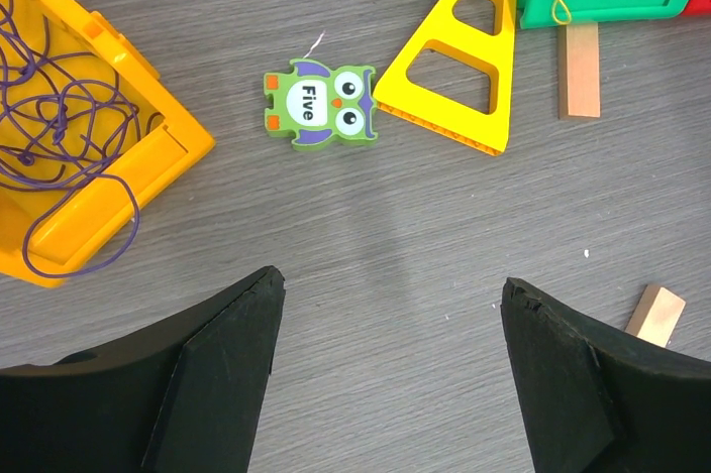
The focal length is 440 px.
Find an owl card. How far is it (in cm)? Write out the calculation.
Location: (320, 112)
Endpoints: (272, 105), (374, 103)
Apparent size = sqrt((374 - 272)^2 + (105 - 103)^2) = 102 px
Physical size ≈ 6.3 cm
Depth = focal length * physical size / apparent size = 440 * 6.3 / 102 = 27.2 cm
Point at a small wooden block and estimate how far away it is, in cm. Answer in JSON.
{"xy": [659, 307], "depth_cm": 31.3}
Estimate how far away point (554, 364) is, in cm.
9.8
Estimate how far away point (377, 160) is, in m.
0.294
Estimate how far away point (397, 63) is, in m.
0.282
